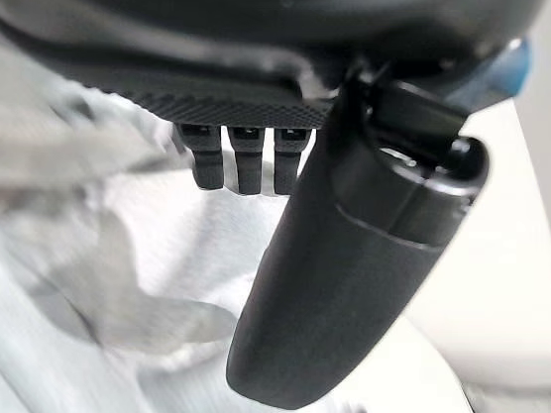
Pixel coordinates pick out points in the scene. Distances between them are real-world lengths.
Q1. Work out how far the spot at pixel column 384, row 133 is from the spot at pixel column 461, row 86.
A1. 15 mm

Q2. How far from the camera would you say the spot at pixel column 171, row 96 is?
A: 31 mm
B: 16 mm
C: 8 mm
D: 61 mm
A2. D

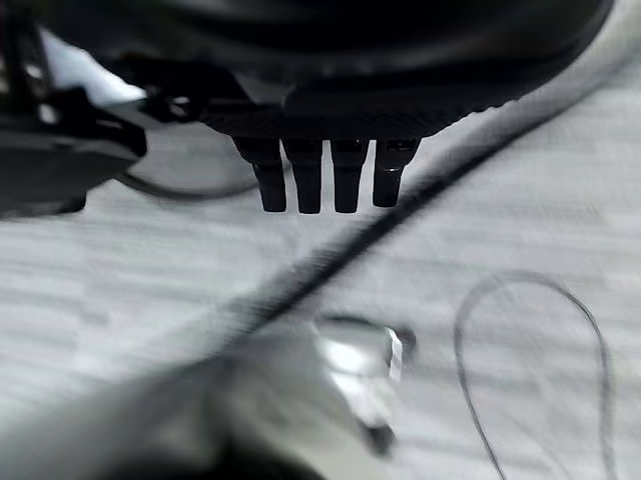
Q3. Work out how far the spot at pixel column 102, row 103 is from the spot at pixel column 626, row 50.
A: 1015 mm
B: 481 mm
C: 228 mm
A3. B

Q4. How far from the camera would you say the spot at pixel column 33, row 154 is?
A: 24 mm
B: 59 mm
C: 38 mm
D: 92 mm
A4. D

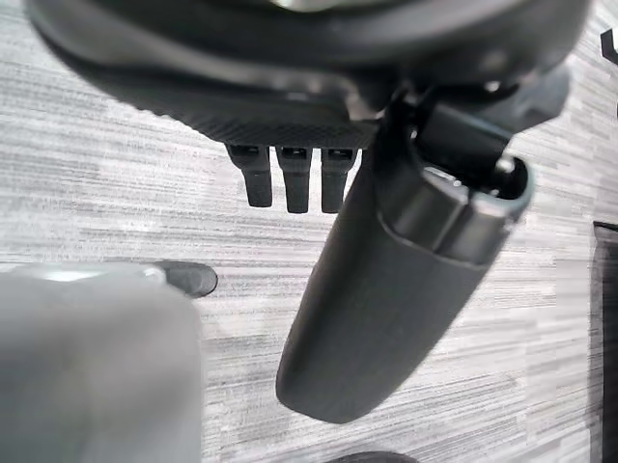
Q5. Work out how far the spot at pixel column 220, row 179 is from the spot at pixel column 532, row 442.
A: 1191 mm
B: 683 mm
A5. A

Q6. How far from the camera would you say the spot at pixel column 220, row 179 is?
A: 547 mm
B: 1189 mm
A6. A

